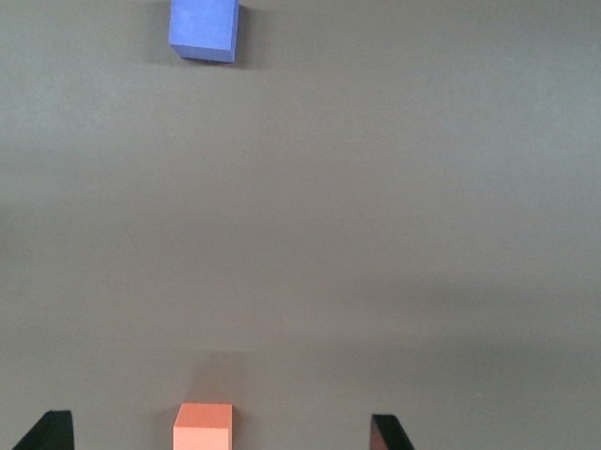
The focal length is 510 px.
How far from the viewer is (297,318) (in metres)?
0.574

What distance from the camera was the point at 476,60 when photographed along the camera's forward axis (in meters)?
0.557

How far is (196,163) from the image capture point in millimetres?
546

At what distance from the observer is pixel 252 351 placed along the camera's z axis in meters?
0.575

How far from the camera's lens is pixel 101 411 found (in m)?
0.569

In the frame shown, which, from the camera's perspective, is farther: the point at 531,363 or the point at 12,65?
the point at 531,363

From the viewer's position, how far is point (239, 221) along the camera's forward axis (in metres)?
0.557

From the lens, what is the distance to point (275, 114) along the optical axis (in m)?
0.547

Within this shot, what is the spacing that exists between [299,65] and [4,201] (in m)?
0.356

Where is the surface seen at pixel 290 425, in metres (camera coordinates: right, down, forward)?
(-0.013, 0.238, 0.589)

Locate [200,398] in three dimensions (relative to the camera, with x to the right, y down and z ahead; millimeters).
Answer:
(-118, 204, 577)

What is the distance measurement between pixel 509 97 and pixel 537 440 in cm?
40.2

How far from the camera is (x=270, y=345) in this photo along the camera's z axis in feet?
1.888

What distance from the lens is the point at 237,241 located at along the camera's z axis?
0.559 metres

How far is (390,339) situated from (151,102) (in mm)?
376

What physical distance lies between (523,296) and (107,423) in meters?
0.505

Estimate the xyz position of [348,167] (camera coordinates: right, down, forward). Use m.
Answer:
(0.052, -0.062, 0.559)

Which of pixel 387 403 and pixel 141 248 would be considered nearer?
pixel 141 248

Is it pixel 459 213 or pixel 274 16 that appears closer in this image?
pixel 274 16

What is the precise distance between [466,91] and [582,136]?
138 millimetres

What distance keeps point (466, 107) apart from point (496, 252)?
0.164 m
